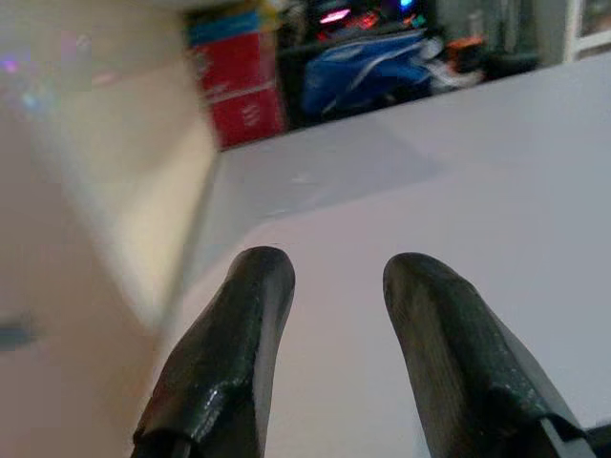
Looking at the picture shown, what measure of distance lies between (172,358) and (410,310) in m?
0.050

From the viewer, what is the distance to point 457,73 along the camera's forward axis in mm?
912

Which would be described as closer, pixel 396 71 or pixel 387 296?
pixel 387 296

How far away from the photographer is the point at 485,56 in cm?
90.8

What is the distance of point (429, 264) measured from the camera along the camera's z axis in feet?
0.282

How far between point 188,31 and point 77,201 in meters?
0.674

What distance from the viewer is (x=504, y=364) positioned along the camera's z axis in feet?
0.197

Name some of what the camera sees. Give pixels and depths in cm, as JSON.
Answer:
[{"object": "bag", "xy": [368, 72], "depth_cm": 85.4}]

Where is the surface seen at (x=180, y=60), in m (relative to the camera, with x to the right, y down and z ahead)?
(-0.251, -0.329, 0.762)

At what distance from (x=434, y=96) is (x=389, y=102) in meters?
0.129

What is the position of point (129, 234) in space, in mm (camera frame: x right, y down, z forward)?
(-160, 6, 345)

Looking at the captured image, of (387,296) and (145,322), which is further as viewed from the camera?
(145,322)

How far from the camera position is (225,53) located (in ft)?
2.667

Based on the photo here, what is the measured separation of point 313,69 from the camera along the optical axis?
90.5cm

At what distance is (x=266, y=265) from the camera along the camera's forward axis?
0.088 metres

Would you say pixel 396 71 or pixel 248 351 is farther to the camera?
pixel 396 71

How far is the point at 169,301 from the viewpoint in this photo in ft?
1.212

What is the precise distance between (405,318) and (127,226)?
31.5 cm
